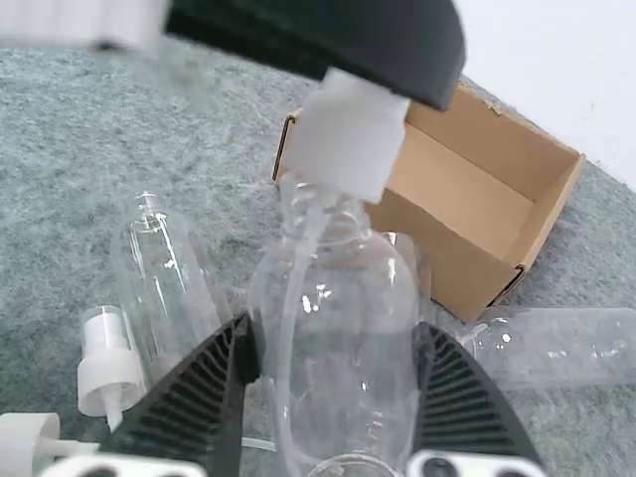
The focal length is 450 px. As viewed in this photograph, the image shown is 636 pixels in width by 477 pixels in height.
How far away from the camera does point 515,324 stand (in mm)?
261

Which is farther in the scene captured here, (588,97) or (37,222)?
(588,97)

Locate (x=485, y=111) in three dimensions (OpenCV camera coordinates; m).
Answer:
(0.117, -0.095, 0.333)

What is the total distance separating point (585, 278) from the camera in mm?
304

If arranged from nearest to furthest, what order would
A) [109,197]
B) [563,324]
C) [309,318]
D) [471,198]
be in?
[309,318]
[109,197]
[563,324]
[471,198]

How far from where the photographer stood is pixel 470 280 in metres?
0.232

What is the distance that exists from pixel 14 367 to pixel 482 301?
21.4 centimetres

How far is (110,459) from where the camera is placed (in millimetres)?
70

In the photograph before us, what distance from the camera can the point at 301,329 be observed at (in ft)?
0.366

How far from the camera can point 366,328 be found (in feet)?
0.374

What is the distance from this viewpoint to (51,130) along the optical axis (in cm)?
26.3

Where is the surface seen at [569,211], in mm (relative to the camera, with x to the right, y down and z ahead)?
(189, -22, 352)

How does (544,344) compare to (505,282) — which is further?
(544,344)

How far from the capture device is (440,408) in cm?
8.9

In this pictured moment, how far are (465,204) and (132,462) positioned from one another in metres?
0.293

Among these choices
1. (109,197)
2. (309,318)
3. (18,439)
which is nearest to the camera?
(309,318)

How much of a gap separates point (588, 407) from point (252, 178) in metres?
0.230

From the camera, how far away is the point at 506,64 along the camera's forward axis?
1.427ft

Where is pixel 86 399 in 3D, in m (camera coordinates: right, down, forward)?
(-0.088, 0.059, 0.164)

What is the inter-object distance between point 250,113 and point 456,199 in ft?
0.532

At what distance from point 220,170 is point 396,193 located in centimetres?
11.5

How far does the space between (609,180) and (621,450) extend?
0.848 ft

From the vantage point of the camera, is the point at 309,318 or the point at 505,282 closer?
the point at 309,318
